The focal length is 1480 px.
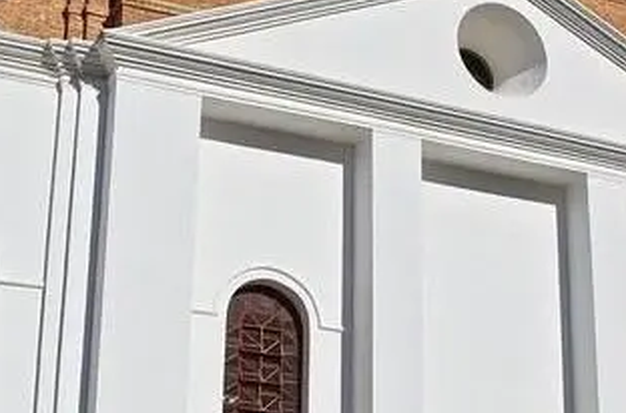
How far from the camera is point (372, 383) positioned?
12.7 metres

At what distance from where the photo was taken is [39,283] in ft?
40.0

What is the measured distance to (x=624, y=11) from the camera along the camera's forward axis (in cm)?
1562

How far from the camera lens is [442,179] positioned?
14240 millimetres

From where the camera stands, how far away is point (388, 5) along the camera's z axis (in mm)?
14231

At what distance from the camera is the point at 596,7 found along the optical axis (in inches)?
610

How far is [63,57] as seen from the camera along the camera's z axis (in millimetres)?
12809

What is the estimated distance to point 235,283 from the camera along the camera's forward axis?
42.3 feet

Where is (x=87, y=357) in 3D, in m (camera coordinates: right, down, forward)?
(-1.83, 1.23, 12.02)

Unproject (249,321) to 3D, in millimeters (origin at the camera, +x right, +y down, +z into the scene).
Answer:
(-553, 1009, 12934)

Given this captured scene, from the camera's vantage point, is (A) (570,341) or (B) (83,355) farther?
(A) (570,341)

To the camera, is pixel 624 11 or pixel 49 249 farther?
pixel 624 11

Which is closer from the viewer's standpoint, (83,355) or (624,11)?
(83,355)

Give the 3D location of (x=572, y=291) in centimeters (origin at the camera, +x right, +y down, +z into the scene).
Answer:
(254, 83, 1433)

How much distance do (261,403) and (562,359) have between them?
3.20 metres

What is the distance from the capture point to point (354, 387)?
13.0m

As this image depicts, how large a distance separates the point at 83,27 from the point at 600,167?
520 cm

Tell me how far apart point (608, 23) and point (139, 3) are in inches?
199

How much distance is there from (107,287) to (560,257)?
480 centimetres

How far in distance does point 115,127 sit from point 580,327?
4.87 meters

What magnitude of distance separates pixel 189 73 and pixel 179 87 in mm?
155
